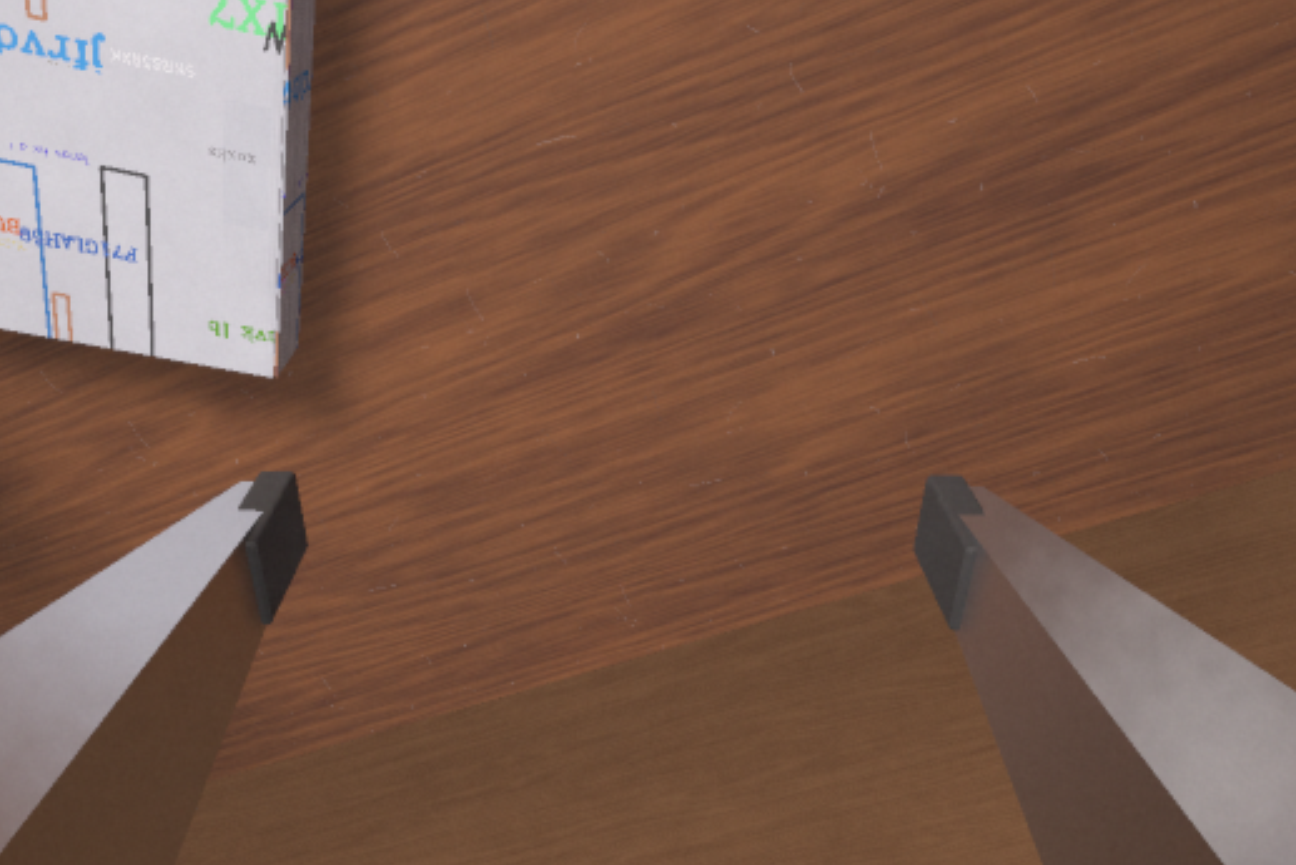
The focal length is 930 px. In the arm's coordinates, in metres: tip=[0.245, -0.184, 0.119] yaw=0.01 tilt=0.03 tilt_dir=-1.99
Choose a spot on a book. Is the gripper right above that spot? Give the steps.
Book: at (48, 43)
Spot straight below the gripper: (617, 150)
Gap right in the picture ≈ -0.169 m
Gap up in the picture ≈ 0.038 m
Picture right, in the arm's axes = (cos(yaw), sin(yaw)) = (cos(0.01), sin(0.01)) = (1.000, 0.010)
Picture up, in the arm's axes = (-sin(yaw), cos(yaw)) = (-0.010, 1.000)
Move = gap right × picture right + gap up × picture up = -0.169 × (1.000, 0.010) + 0.038 × (-0.010, 1.000) = (-0.169, 0.036) m
Goal = tip + move = (0.245, -0.184) + (-0.169, 0.036) = (0.076, -0.148) m
Length of the move = √((-0.169)² + 0.036²) = 0.173 m
Lined up (within 0.02 m)? 0.173 ≥ 0.02, so no
